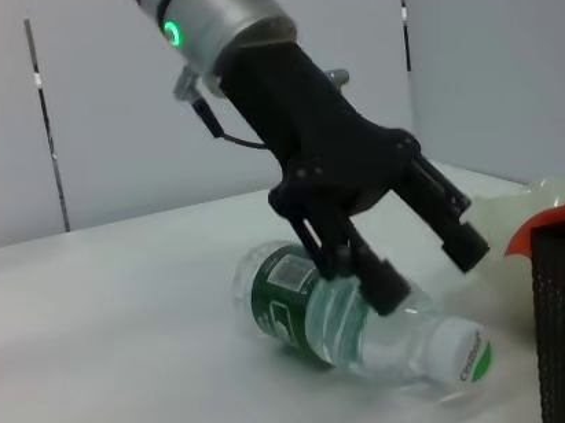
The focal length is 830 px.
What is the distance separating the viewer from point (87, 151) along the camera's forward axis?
0.865m

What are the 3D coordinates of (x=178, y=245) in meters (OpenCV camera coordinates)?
(-0.094, 0.030, 0.757)

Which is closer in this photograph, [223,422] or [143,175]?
[223,422]

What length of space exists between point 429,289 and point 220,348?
0.504 ft

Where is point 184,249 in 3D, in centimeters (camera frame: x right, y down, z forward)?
(-8.6, 3.3, 74.5)

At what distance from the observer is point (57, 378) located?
0.519 metres

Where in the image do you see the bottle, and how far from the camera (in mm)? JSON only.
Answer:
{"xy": [353, 326], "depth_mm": 440}

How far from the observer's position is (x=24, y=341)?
58.3 cm

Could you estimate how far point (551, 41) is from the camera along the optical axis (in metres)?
0.727

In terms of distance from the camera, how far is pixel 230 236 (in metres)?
0.765

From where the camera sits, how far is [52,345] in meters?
0.571

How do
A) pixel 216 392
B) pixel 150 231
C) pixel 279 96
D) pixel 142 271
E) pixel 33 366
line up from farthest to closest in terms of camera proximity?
pixel 150 231
pixel 142 271
pixel 33 366
pixel 216 392
pixel 279 96

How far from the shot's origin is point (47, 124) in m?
0.849

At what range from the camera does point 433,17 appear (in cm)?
88.5

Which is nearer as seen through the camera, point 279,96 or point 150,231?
point 279,96

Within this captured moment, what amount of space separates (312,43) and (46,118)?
11.46 inches

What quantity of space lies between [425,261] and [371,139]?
0.829ft

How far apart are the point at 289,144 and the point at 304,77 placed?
0.037 meters
